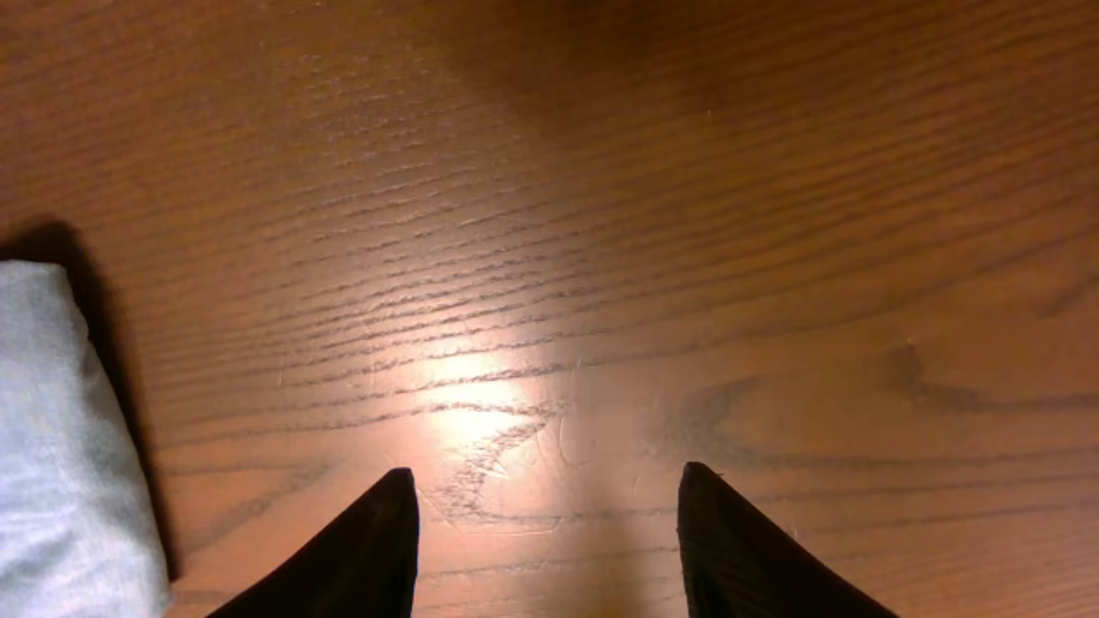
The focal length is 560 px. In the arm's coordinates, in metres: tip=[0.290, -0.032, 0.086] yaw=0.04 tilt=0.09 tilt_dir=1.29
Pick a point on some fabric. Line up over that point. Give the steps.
Fabric: pixel (81, 555)
Where the gripper would land: (537, 311)
Error right in the picture ≈ -0.188 m
Error up in the picture ≈ -0.108 m
Picture right, in the arm's axes = (cos(yaw), sin(yaw)) = (cos(0.04), sin(0.04)) = (0.999, 0.040)
Picture up, in the arm's axes = (-sin(yaw), cos(yaw)) = (-0.040, 0.999)
Move = error right × picture right + error up × picture up = -0.188 × (0.999, 0.040) + (-0.108) × (-0.040, 0.999) = (-0.183, -0.115) m
Target = tip + move = (0.290, -0.032) + (-0.183, -0.115) = (0.107, -0.147) m
Distance to move = √((-0.183)² + (-0.115)²) = 0.216 m
Lined up to begin with (within 0.02 m)? 0.216 ≥ 0.02, so no
